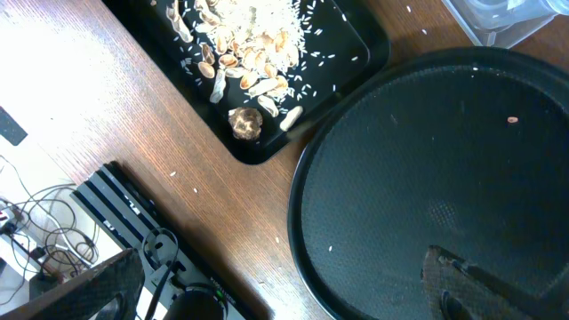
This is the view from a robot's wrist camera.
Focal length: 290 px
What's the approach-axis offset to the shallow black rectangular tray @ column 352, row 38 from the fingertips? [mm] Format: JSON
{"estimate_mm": 257}
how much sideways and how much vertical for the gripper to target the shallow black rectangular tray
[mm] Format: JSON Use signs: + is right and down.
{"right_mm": 71, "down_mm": -55}
